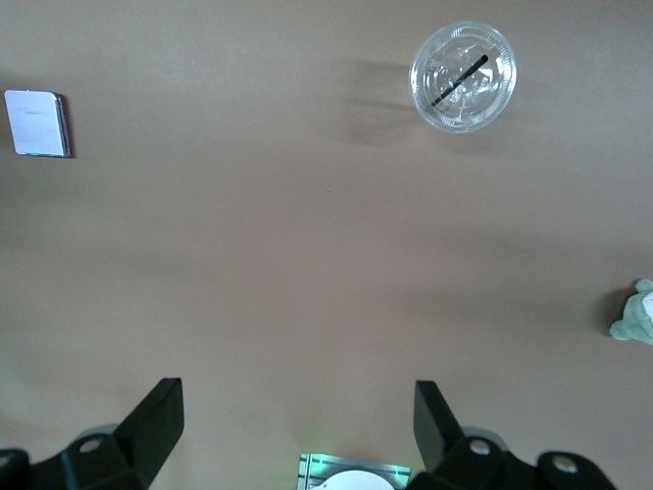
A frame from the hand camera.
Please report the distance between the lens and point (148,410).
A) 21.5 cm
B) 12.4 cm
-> B
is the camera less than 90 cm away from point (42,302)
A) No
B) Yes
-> B
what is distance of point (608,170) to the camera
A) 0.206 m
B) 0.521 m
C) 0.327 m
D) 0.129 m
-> B
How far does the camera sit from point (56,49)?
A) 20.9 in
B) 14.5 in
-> A
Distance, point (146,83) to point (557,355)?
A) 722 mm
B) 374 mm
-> A
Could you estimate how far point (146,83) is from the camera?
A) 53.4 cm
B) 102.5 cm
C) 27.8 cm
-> A
